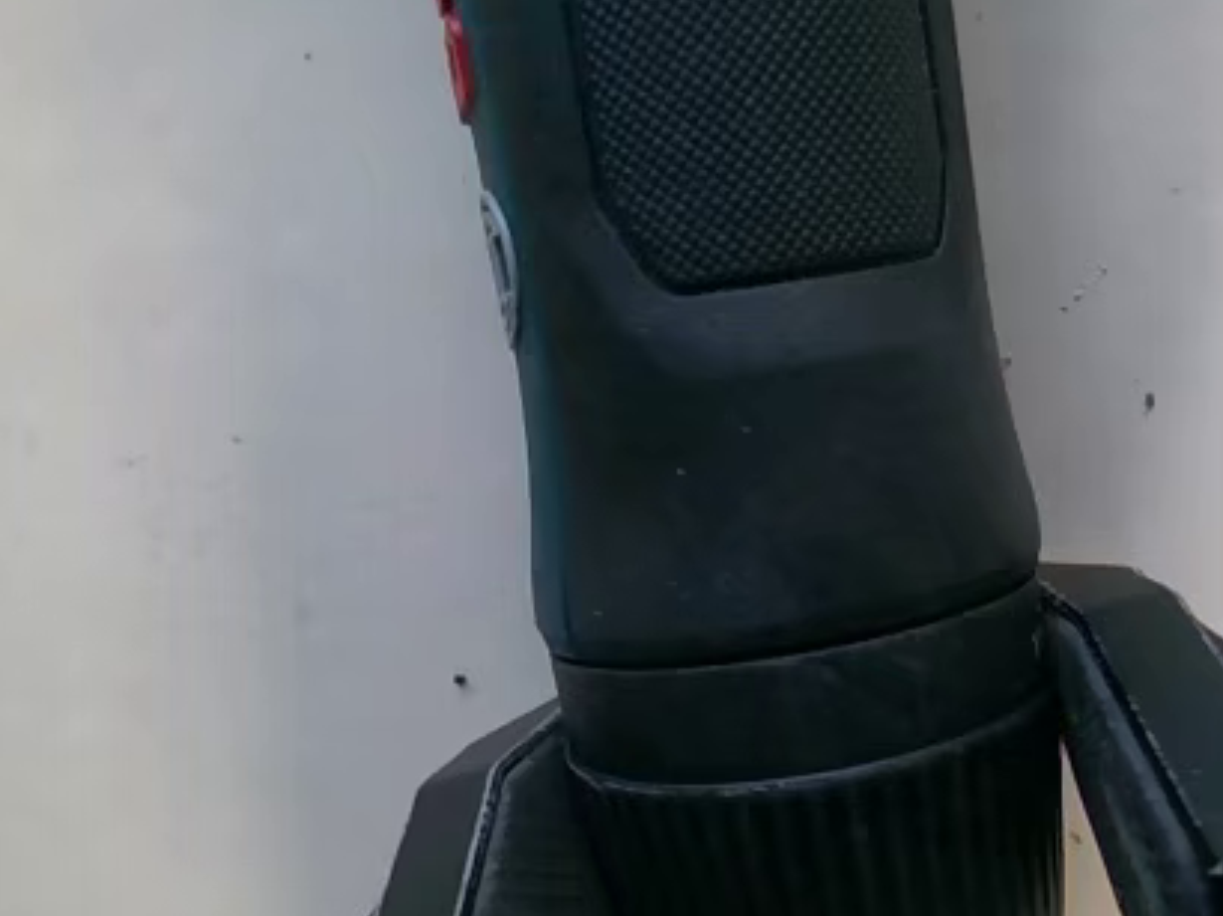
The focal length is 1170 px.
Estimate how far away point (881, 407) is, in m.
0.073
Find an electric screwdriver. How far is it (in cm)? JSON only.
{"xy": [708, 93], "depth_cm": 6.9}
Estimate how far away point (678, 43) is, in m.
0.068
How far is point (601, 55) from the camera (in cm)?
6.9
